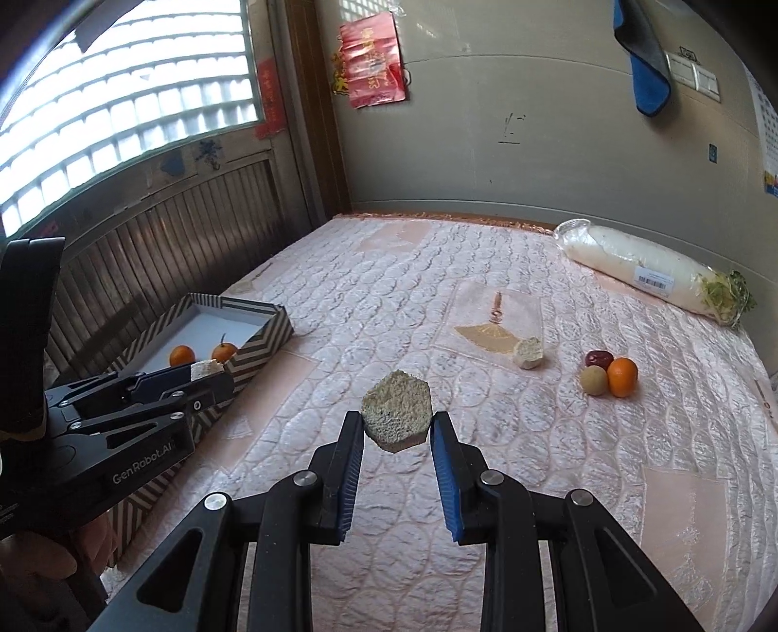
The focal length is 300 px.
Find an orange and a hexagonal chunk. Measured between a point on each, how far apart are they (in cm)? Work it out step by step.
Orange: at (622, 372), depth ≈ 18.7 cm
Hexagonal chunk: at (398, 407), depth ≈ 11.6 cm
Offset in the image plane ≈ 18.3 cm
Depth offset = 18.7 − 11.6 = 7.1 cm
Distance = √(offset in the image plane² + depth offset²) = √(18.3² + 7.1²) = 19.6 cm
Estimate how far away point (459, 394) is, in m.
0.233
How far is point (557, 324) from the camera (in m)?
0.280
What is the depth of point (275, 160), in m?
0.593
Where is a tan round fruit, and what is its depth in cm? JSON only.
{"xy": [592, 378], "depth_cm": 20.0}
